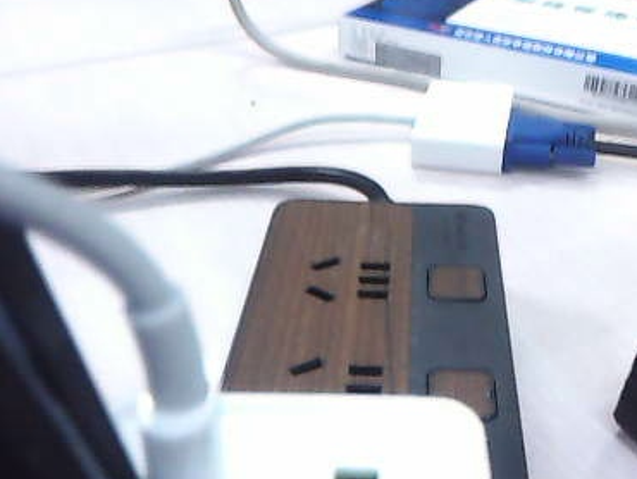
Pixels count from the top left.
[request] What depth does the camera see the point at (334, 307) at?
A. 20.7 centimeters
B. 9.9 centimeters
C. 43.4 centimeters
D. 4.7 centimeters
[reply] A
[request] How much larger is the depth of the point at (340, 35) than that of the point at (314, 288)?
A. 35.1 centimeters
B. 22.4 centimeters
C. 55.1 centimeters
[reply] B
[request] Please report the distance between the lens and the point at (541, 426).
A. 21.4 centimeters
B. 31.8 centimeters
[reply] A
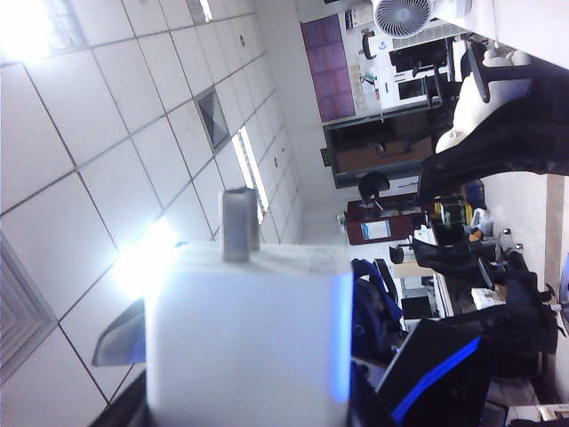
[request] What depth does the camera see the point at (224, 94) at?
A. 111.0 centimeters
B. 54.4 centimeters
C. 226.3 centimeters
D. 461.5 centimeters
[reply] D
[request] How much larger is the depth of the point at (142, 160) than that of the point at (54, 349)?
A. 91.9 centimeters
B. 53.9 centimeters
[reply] A
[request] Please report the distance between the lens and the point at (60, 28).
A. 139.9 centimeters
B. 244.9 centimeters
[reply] B
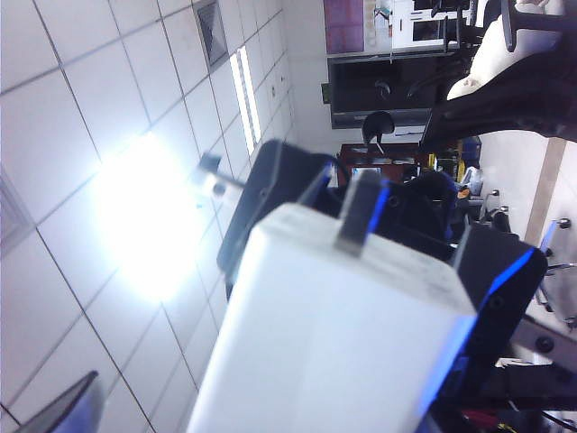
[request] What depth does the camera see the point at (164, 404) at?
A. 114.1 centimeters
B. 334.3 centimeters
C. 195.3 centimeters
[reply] B
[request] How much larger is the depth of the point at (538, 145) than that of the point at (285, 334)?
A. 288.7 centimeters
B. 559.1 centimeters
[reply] A
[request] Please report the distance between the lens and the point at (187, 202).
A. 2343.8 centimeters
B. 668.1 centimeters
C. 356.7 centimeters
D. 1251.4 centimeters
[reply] C
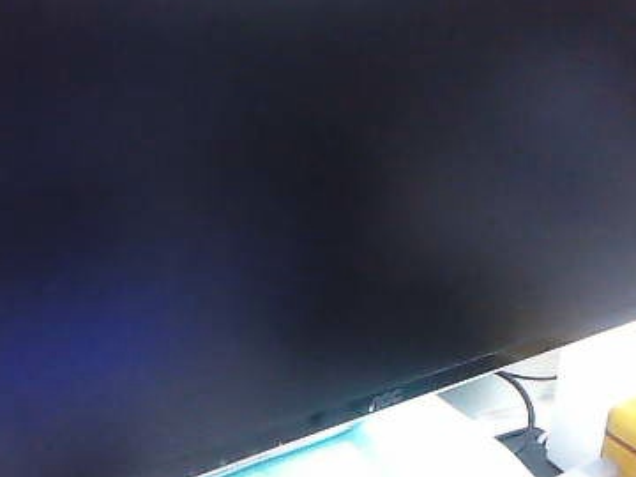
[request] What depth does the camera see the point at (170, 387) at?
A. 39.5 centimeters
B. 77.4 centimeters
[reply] A
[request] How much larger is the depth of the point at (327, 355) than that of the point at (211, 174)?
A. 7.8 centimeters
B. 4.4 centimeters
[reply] A
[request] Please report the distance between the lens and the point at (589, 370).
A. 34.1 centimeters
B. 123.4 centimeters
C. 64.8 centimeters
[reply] C
